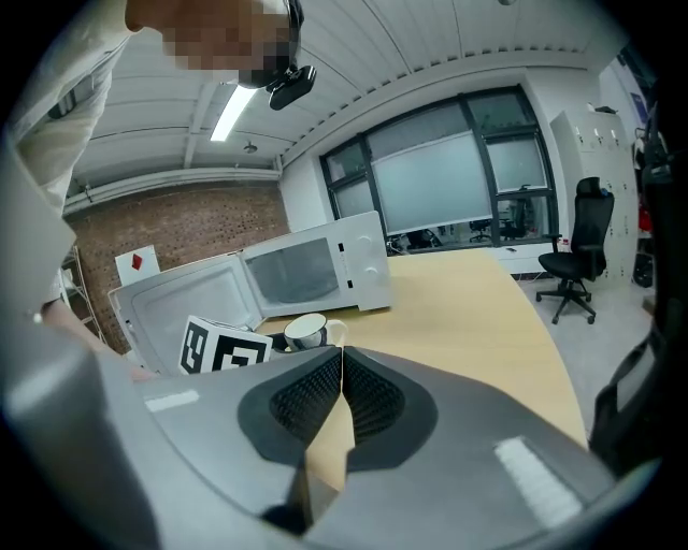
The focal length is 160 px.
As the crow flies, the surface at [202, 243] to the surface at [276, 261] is 2.71 m.
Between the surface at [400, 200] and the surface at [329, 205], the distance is 1.33 m.
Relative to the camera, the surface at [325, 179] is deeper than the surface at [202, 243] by 0.77 m.
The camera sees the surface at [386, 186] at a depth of 2.42 m.
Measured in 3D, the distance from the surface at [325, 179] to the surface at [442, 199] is 2.15 m.
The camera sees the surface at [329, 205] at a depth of 2.99 m.
